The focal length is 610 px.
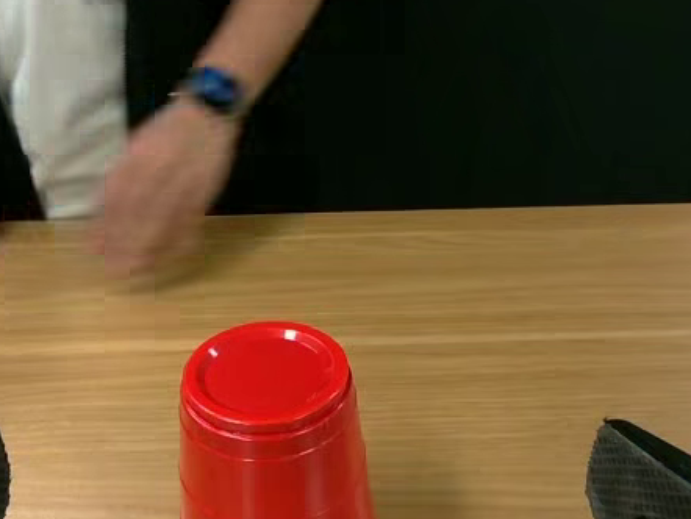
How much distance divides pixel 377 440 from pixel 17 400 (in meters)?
0.229

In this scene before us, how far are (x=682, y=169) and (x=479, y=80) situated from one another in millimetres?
349

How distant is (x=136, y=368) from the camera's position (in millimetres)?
407

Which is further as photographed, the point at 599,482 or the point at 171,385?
the point at 171,385

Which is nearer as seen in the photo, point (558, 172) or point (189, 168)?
point (189, 168)

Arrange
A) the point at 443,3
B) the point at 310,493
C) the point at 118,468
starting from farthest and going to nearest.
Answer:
1. the point at 443,3
2. the point at 118,468
3. the point at 310,493

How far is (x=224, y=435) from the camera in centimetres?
20.8

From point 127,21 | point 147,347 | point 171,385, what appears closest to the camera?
point 171,385

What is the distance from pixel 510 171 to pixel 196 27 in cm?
47.5

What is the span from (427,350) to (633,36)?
1.974ft

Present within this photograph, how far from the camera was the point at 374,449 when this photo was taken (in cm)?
34.4

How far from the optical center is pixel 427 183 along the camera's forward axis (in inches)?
33.38

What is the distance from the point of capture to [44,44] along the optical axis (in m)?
0.549

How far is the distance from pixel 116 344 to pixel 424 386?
0.220 metres

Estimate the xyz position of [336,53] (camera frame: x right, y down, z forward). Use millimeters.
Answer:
(-11, -254, 741)

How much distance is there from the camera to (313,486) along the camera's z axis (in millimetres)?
216

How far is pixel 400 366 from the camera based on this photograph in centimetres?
41.1

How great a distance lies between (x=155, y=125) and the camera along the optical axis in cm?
47.6

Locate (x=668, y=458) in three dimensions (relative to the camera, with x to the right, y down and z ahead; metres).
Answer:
(0.041, 0.025, 0.081)

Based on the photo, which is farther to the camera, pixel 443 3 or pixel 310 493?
pixel 443 3

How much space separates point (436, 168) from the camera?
2.754 ft

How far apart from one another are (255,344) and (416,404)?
0.163 metres

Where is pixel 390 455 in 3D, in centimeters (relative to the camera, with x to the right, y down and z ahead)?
(2.4, 10.8, 34.1)
